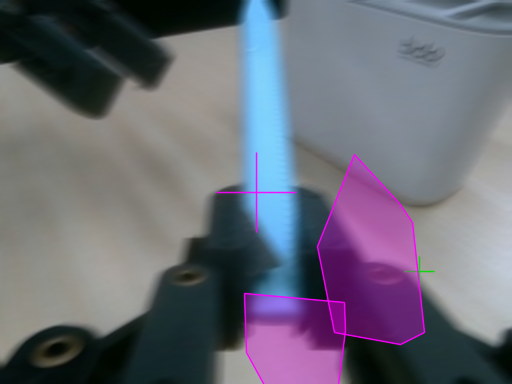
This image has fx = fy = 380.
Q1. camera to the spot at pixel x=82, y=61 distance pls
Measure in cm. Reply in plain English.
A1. Maybe 14.3 centimetres.

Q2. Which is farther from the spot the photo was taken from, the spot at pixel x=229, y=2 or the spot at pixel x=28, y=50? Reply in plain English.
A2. The spot at pixel x=229, y=2.

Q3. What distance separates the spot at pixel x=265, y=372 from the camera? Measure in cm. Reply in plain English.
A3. The camera is 16.1 centimetres from the spot at pixel x=265, y=372.

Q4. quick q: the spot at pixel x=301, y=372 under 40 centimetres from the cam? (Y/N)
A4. Y

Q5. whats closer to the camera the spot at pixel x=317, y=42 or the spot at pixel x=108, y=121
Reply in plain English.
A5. That would be the spot at pixel x=317, y=42.

